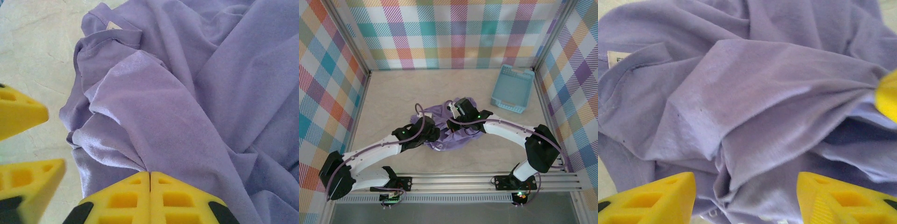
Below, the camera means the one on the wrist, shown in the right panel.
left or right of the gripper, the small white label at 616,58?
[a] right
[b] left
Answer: b
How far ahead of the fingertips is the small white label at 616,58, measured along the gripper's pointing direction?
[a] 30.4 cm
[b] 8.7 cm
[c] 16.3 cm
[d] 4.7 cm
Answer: b
